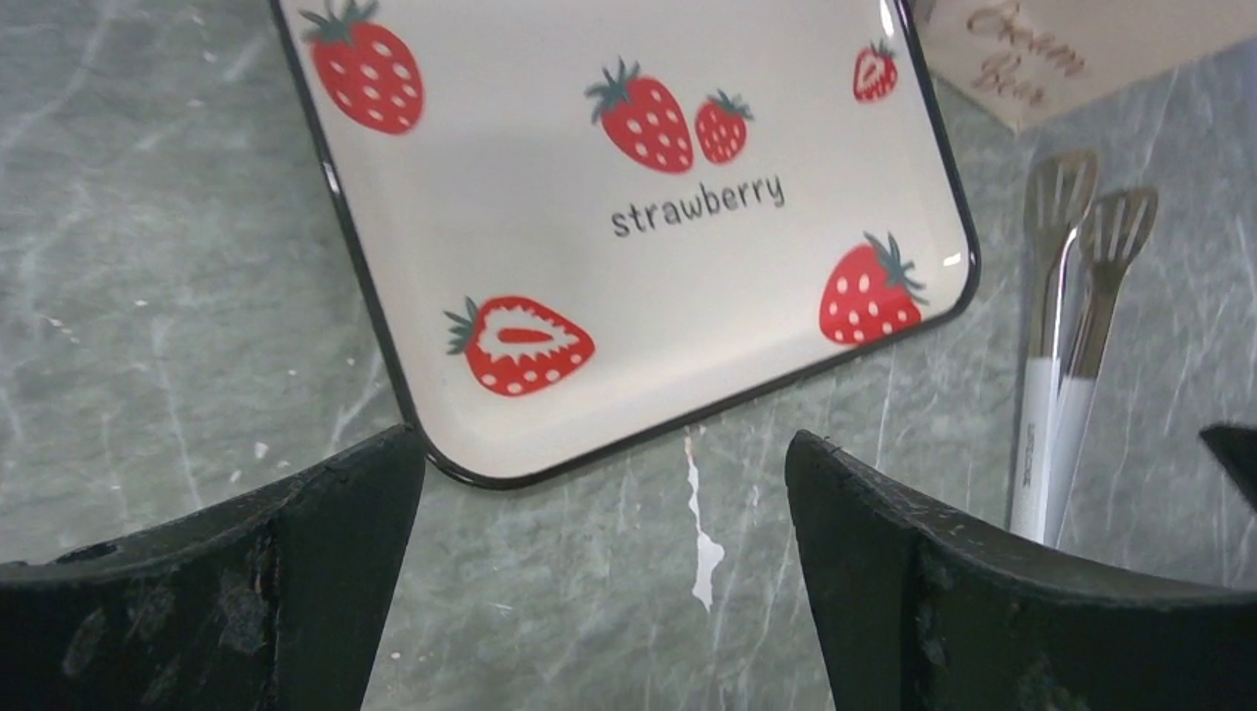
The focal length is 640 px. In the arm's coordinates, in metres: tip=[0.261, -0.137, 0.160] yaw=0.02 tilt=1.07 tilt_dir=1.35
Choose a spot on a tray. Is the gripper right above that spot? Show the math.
Tray: at (644, 184)
Where the gripper would land: (481, 437)
Error right in the image ≈ 0.077 m
Error up in the image ≈ 0.130 m
Image right, in the arm's axes = (cos(yaw), sin(yaw)) = (cos(0.02), sin(0.02)) = (1.000, 0.020)
Image up, in the arm's axes = (-sin(yaw), cos(yaw)) = (-0.020, 1.000)
Move = error right * image right + error up * image up = 0.077 * (1.000, 0.020) + 0.130 * (-0.020, 1.000) = (0.074, 0.132) m
New position = tip + move = (0.261, -0.137) + (0.074, 0.132) = (0.335, -0.005) m
Length of the move = sqrt(0.074^2 + 0.132^2) = 0.151 m
Lined up (within 0.02 m)? 0.151 >= 0.02, so no
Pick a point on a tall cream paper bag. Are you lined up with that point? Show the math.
Tall cream paper bag: at (1036, 55)
Where the gripper would land: (481, 437)
Error right in the image ≈ 0.314 m
Error up in the image ≈ 0.236 m
Image right, in the arm's axes = (cos(yaw), sin(yaw)) = (cos(0.02), sin(0.02)) = (1.000, 0.020)
Image up, in the arm's axes = (-sin(yaw), cos(yaw)) = (-0.020, 1.000)
Move = error right * image right + error up * image up = 0.314 * (1.000, 0.020) + 0.236 * (-0.020, 1.000) = (0.309, 0.242) m
New position = tip + move = (0.261, -0.137) + (0.309, 0.242) = (0.570, 0.105) m
Length of the move = sqrt(0.309^2 + 0.242^2) = 0.392 m
Lined up (within 0.02 m)? 0.392 >= 0.02, so no
